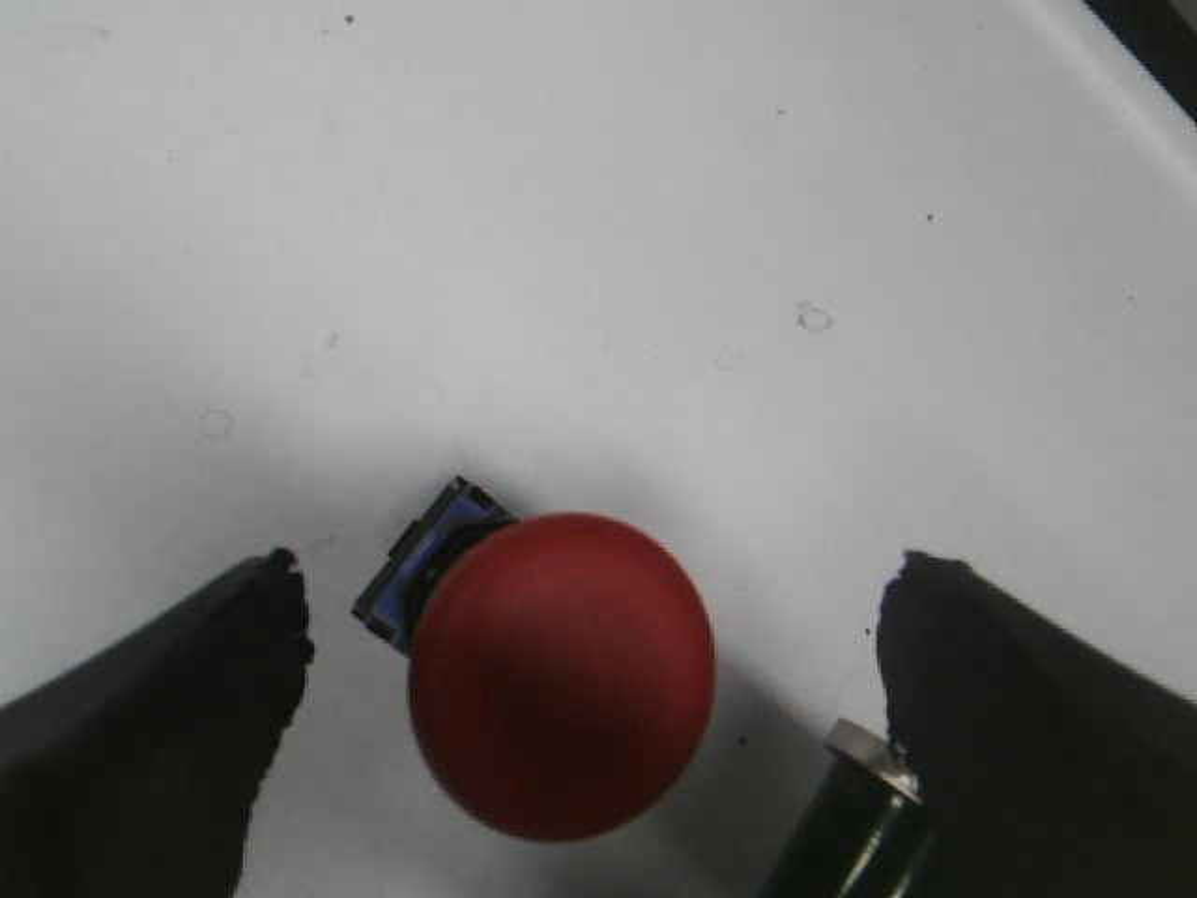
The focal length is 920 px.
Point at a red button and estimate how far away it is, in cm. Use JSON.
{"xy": [563, 653], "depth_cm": 11.4}
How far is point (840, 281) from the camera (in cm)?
21.8
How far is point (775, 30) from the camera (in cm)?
21.8
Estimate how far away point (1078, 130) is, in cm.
24.4
